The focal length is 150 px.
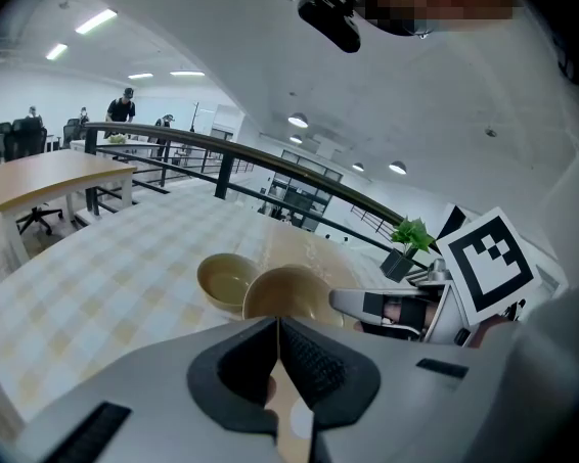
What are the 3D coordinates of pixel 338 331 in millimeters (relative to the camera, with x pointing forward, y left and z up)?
(75, -28, -55)

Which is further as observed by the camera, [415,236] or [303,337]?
[415,236]

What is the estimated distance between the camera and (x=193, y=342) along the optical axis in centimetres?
5.5

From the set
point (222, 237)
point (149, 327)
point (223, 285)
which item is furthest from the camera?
point (222, 237)

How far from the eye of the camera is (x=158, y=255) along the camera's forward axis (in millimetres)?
250

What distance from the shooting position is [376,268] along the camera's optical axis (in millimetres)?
707

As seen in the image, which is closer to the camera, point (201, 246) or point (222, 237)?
point (201, 246)

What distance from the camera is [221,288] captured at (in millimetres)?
247

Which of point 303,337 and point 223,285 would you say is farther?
point 223,285

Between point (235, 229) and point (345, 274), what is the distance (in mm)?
403

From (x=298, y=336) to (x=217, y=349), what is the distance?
44 millimetres

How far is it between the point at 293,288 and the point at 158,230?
1.185 ft

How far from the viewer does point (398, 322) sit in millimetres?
108

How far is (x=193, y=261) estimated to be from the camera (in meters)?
0.283

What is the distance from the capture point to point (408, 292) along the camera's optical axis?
105 mm

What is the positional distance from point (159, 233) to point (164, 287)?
0.576 ft

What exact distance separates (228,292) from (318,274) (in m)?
0.277

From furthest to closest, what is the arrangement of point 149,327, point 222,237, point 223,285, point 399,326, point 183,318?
point 222,237 > point 223,285 > point 183,318 > point 149,327 > point 399,326

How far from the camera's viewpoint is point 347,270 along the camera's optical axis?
551 millimetres

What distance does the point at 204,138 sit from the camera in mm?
726

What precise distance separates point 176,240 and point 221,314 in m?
0.219

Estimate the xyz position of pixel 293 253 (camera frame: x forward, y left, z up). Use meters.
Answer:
(0.494, -0.012, -0.072)

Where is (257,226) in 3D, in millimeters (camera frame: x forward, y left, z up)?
(572, 121, 20)
